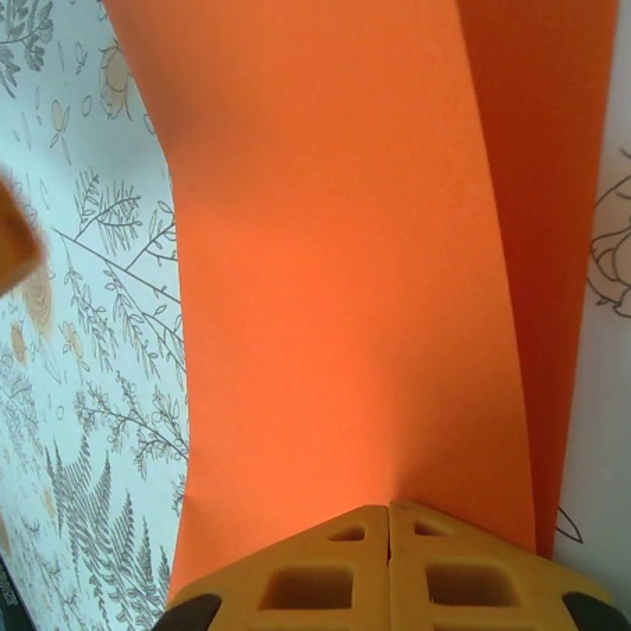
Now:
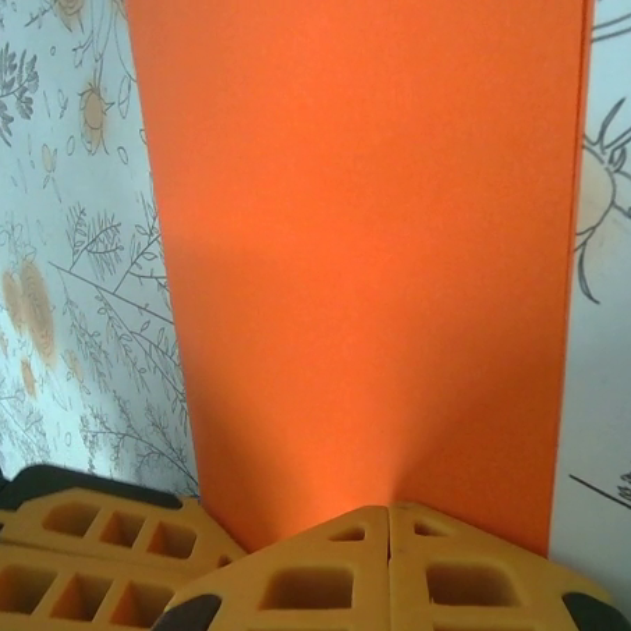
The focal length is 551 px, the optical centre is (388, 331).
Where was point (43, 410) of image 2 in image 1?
[33, 379]
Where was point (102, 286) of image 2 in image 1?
[112, 260]
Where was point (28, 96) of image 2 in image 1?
[39, 46]
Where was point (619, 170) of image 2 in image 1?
out of view
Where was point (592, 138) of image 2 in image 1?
out of view
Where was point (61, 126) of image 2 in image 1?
[78, 83]
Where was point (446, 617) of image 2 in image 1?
on the gripper
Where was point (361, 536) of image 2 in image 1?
on the gripper
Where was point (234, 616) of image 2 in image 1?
on the gripper
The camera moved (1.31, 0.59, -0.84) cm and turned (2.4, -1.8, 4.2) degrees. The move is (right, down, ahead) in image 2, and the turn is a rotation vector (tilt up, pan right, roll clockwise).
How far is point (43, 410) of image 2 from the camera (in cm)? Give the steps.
Match in image 1: (33, 379)
Lens distortion: small
Without the rotation = (33, 379) rotated by (-2.4, 1.8, -4.2) degrees = (60, 426)
Parallax in x = 60 − 43 = 17 px
Pixels from centre = 60 − 388 = -328 px
Depth = (focal length × move right − pixels from centre × move ahead) ÷ parallax = (551 × 1.31 − (-328) × (-0.84)) ÷ 17 = (721.81 − 275.52) ÷ 17 = 446.29 ÷ 17 = 26.3 cm
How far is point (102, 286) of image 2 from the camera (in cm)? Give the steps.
Match in image 1: (112, 260)
Lens distortion: small
Without the rotation = (112, 260) rotated by (-2.4, 1.8, -4.2) degrees = (131, 304)
Parallax in x = 131 − 102 = 29 px
Pixels from centre = 131 − 388 = -257 px
Depth = (focal length × move right − pixels from centre × move ahead) ÷ parallax = (551 × 1.31 − (-257) × (-0.84)) ÷ 29 = (721.81 − 215.88) ÷ 29 = 505.93 ÷ 29 = 17.4 cm
